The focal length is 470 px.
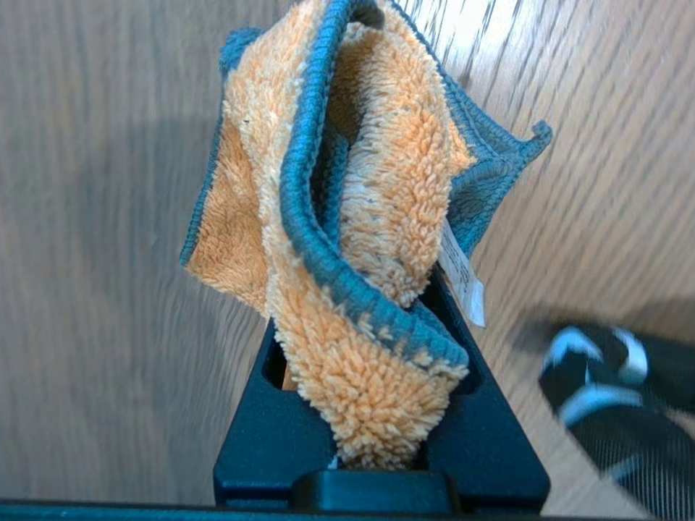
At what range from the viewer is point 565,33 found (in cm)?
18.7

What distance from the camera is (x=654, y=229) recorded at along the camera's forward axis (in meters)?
0.23

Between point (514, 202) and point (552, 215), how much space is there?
20 mm

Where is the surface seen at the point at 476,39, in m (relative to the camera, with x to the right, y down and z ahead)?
(0.051, -0.088, 0.188)

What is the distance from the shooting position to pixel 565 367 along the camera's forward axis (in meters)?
0.22

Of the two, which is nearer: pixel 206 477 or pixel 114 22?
pixel 114 22

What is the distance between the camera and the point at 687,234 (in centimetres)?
23.2

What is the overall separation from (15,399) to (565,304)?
35.3 centimetres

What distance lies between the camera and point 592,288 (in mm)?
248

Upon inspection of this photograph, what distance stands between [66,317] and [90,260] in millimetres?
48

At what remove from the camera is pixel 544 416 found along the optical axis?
0.30 m

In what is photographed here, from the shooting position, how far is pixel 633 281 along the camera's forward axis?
0.25m

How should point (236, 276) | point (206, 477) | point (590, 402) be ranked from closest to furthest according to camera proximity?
point (236, 276)
point (590, 402)
point (206, 477)

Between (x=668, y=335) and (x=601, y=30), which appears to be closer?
(x=601, y=30)

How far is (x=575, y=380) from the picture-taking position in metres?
0.21

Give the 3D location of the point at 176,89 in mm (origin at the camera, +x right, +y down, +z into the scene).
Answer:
(-73, -73, 195)

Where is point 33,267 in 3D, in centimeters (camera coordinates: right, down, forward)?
(-17.4, 0.4, 24.8)

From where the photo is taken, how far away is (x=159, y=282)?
25.1 centimetres

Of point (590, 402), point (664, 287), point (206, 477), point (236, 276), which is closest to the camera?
point (236, 276)

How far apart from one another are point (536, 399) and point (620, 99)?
176mm

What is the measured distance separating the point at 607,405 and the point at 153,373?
0.809 ft

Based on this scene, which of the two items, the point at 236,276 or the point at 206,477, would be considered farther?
the point at 206,477

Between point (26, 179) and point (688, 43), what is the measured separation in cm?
29.6
